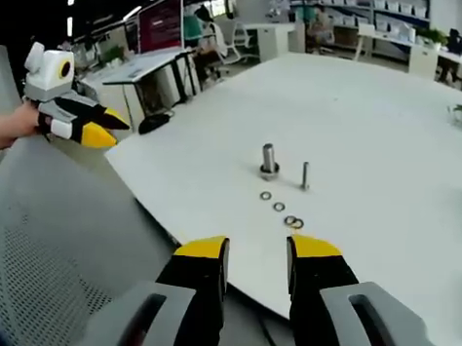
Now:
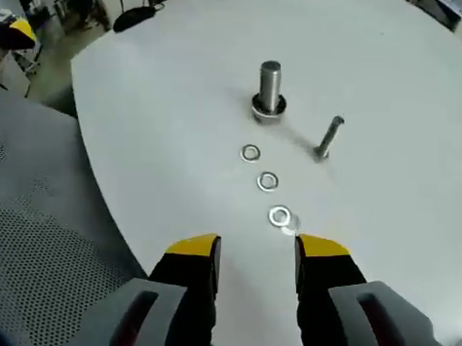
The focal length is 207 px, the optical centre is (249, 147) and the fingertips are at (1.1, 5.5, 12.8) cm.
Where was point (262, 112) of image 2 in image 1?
[267, 173]
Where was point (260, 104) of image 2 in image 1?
[265, 169]
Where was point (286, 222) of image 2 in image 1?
[299, 225]
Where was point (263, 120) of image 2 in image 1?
[268, 177]
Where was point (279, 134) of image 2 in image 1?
[279, 183]
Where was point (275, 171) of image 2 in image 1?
[281, 201]
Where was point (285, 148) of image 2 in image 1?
[284, 189]
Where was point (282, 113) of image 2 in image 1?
[277, 172]
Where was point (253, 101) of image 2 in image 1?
[261, 169]
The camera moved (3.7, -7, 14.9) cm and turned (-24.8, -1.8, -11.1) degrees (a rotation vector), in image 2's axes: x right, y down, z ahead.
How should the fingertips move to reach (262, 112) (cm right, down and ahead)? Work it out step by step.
Match in image 1: (267, 173)
Lens distortion: small
Corrected for the turn = (267, 173) rotated by (24.8, 1.8, 11.1) degrees = (278, 86)
Disparity in y = 86 - 112 = -26 px
Pixels from centre = 86 - 147 = -61 px
Depth = (focal length · move down - pixels from centre · move ahead) / disparity = (207 · (-7) - (-61) · 14.9) / (-26) = (-1449 - (-908.9)) / (-26) = -540.1 / (-26) = 20.8 cm
Right of the camera = (x - centre x) · depth / focal length = (262 - 249) · 20.8 / 207 = 1.3 cm
Down from the camera = (y - centre y) · depth / focal length = (112 - 147) · 20.8 / 207 = -3.5 cm
From the fingertips = (right, down, depth) - fingertips = (1.3, -3.5, 20.8) - (1.1, 5.5, 12.8) = (0.2, -9.0, 8.0) cm
Is that point where the fingertips would close? no
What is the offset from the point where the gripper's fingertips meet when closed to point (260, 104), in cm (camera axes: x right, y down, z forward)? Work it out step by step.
Match in image 1: (265, 169)
Lens distortion: small
Corrected for the turn = (265, 169) rotated by (24.8, 1.8, 11.1) degrees = (277, 81)
Disparity in y = 81 - 104 = -23 px
Pixels from centre = 81 - 147 = -66 px
Depth = (focal length · move down - pixels from centre · move ahead) / disparity = (207 · (-7) - (-66) · 14.9) / (-23) = (-1449 - (-983.4)) / (-23) = -465.6 / (-23) = 20.2 cm
Right of the camera = (x - centre x) · depth / focal length = (260 - 249) · 20.2 / 207 = 1.1 cm
Down from the camera = (y - centre y) · depth / focal length = (104 - 147) · 20.2 / 207 = -4.2 cm
From the fingertips = (right, down, depth) - fingertips = (1.1, -4.2, 20.2) - (1.1, 5.5, 12.8) = (0.0, -9.7, 7.4) cm
Is that point where the fingertips would close? no
